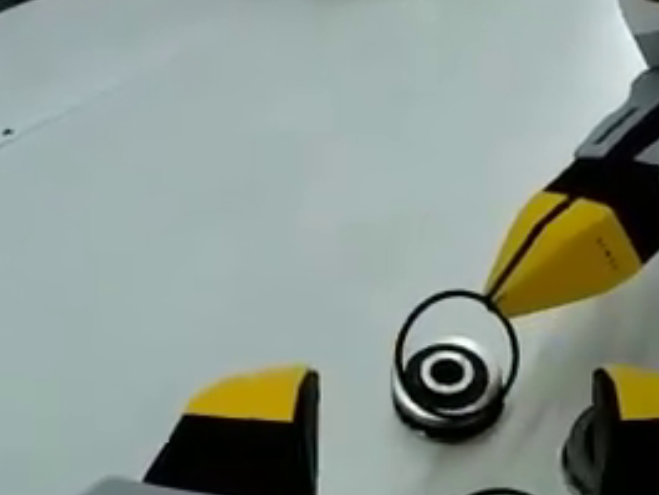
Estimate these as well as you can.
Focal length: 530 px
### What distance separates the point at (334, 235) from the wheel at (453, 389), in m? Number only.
0.13

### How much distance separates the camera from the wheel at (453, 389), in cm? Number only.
19

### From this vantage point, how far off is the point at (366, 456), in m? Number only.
0.19

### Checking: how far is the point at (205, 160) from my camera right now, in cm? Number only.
36

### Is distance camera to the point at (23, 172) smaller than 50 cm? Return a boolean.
True

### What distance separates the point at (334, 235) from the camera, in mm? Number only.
292

